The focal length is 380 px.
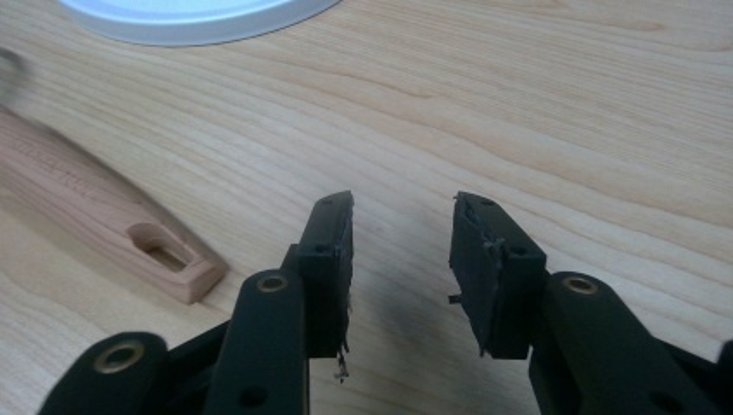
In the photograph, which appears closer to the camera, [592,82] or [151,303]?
[151,303]

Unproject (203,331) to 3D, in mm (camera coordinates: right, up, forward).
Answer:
(-51, -39, 117)

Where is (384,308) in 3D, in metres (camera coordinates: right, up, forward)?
(0.006, -0.032, 0.120)

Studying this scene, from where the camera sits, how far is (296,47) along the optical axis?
18.6cm

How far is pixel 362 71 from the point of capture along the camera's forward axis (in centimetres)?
17.6

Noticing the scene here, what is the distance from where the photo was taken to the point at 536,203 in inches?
5.43

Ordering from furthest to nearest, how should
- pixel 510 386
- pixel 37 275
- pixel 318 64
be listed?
pixel 318 64, pixel 37 275, pixel 510 386

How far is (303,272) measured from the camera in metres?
0.07

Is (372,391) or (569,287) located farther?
(372,391)

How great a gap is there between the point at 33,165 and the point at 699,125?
0.26 m

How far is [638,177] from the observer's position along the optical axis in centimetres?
14.2

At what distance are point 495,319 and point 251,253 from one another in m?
0.09

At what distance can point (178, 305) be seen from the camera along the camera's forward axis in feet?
0.40

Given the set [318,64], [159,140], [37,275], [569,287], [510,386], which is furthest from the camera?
[318,64]

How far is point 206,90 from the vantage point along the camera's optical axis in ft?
0.57

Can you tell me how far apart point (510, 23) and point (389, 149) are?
0.10m

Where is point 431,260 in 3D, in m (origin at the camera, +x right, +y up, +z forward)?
(0.022, -0.018, 0.128)

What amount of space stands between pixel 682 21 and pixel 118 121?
0.902ft

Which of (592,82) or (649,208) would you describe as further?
(592,82)

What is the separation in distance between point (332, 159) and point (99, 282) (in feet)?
0.30

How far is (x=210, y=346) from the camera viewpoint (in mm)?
65

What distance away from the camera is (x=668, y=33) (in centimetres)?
18.4

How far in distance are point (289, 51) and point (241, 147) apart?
0.06 metres
